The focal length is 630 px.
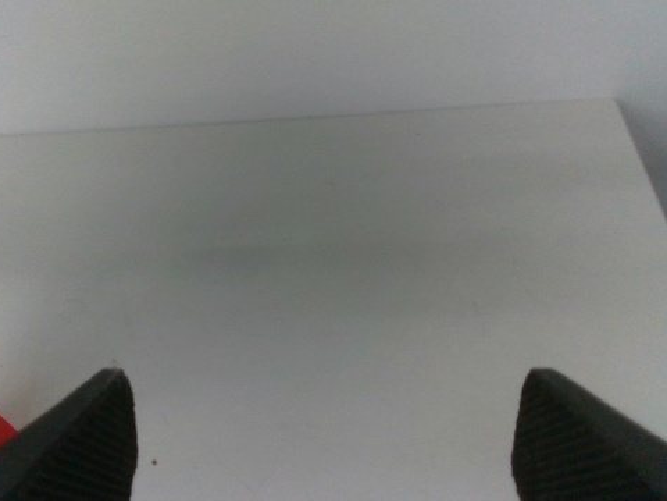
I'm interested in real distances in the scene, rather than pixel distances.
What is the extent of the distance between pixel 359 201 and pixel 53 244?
0.897 feet

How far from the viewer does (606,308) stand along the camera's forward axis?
0.46 metres

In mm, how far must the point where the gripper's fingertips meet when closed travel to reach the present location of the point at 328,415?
309

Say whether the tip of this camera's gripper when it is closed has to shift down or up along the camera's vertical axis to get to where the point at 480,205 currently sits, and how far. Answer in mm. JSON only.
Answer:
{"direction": "up", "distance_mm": 70}

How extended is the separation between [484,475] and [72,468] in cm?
34.1

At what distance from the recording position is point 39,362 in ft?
1.51

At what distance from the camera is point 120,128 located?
0.64m

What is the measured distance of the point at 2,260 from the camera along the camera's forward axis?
532 millimetres

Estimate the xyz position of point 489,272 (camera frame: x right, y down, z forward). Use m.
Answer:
(0.118, 0.016, 0.488)

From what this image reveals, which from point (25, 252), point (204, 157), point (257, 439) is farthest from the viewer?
point (204, 157)

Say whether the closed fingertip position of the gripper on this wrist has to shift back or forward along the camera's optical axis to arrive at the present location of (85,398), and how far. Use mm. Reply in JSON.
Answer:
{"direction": "back", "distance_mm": 20}

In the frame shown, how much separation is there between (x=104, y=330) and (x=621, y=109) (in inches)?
20.21

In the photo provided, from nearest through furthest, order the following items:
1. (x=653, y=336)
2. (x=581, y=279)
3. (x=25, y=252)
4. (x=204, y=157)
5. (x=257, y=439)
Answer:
1. (x=257, y=439)
2. (x=653, y=336)
3. (x=581, y=279)
4. (x=25, y=252)
5. (x=204, y=157)

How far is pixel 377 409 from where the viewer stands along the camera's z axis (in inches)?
16.48

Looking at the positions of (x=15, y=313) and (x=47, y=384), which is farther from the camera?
(x=15, y=313)

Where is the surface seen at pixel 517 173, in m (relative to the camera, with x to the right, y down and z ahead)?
(0.158, -0.066, 0.557)

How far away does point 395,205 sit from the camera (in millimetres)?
543

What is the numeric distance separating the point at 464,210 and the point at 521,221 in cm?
4.5

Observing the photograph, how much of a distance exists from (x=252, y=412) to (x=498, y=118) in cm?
36.3

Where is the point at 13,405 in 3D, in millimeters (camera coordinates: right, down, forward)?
(-229, 111, 434)

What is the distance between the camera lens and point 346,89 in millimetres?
609

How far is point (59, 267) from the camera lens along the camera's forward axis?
523 mm

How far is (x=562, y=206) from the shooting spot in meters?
0.53

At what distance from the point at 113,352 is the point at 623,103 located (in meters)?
0.51

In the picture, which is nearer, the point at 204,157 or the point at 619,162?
the point at 619,162

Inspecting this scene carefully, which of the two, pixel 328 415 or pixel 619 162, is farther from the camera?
pixel 619 162

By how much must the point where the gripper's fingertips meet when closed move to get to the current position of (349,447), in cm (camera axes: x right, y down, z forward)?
(1.2, 9.3, 28.4)
